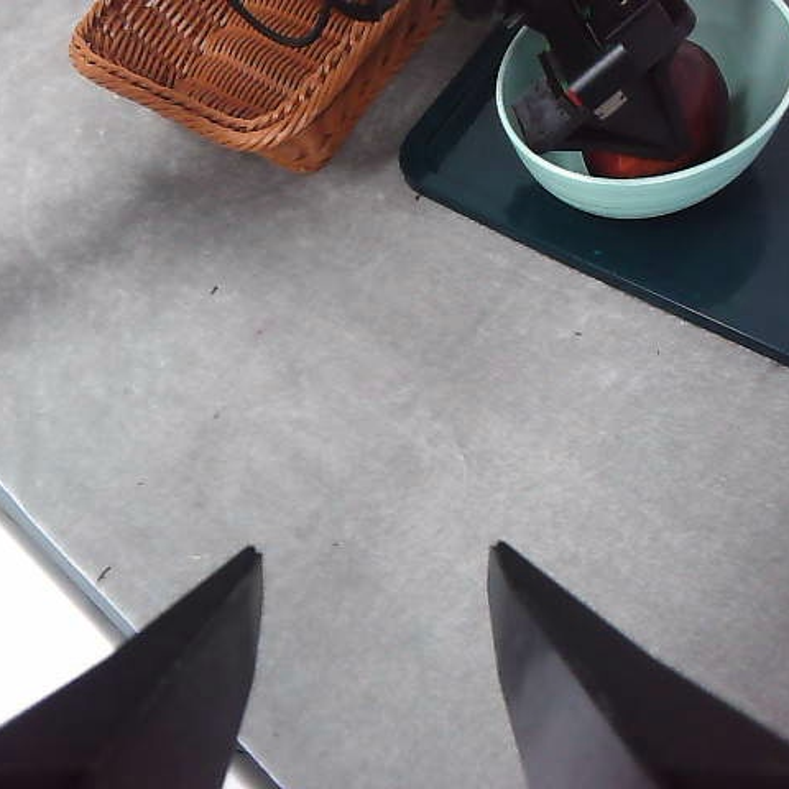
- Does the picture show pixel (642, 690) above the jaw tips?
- no
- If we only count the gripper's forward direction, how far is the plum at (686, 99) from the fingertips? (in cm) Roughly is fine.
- 21 cm
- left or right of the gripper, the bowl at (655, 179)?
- right
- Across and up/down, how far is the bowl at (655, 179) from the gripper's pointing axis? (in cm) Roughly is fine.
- 11 cm right; 5 cm up
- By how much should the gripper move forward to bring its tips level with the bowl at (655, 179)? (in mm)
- 188 mm
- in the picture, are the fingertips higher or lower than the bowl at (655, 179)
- lower
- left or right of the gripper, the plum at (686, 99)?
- right
